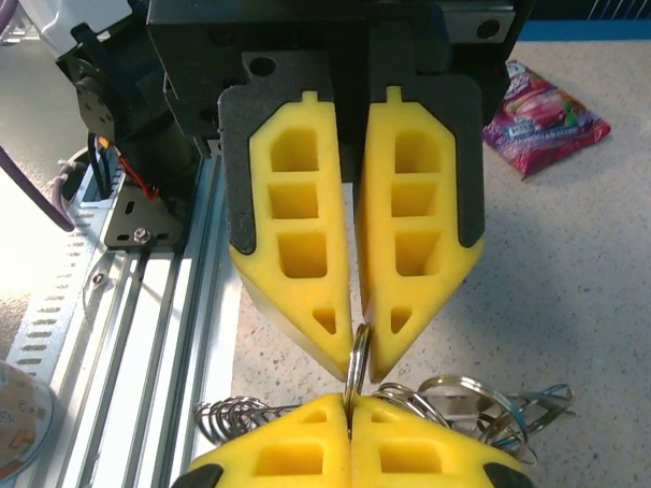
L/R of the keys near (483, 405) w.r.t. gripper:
right
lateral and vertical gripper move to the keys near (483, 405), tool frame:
right: 10 cm and down: 15 cm
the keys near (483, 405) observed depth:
30 cm
